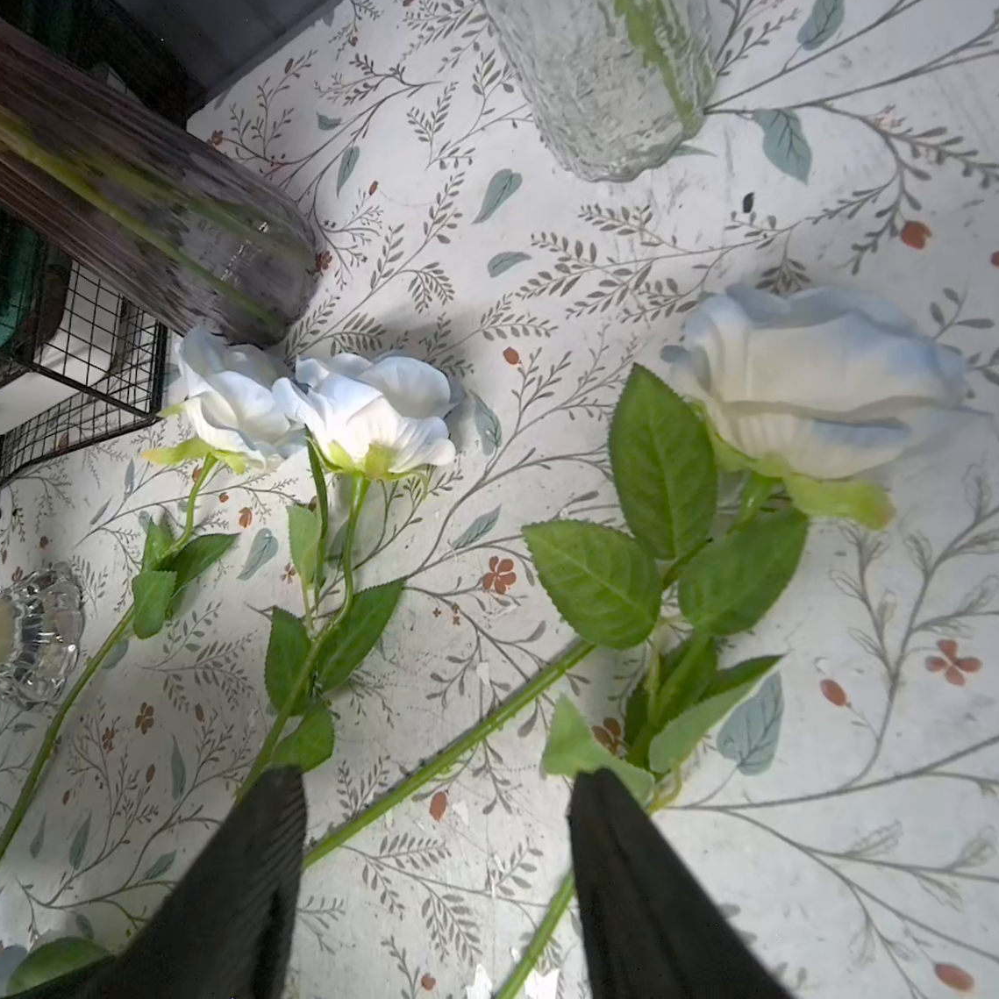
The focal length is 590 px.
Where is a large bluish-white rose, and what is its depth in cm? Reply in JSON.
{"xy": [371, 409], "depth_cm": 25.3}
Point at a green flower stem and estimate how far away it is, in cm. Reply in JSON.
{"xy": [552, 675], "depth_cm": 23.7}
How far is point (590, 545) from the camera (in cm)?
18.8
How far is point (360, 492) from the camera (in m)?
0.283
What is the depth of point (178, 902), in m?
0.062
